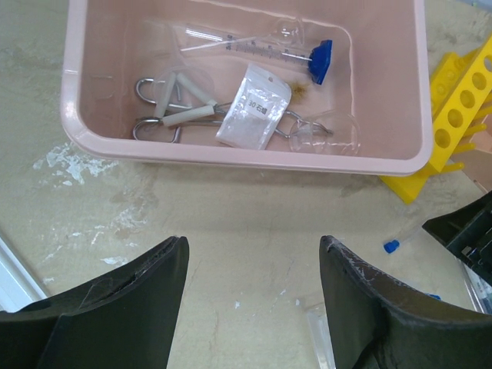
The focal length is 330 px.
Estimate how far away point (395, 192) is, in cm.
44.0
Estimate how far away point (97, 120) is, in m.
0.24
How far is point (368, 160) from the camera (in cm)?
26.6
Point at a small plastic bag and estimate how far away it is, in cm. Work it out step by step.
Location: (264, 95)
Edge pixels: (233, 101), (279, 122)
Size in the image = √((279 - 233)² + (122 - 101)²) = 51 px
True size ≈ 5.7 cm
Depth = focal length × true size / size in the image = 330 × 5.7 / 51 = 36.9 cm
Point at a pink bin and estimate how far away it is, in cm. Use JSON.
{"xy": [374, 88], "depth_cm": 35.5}
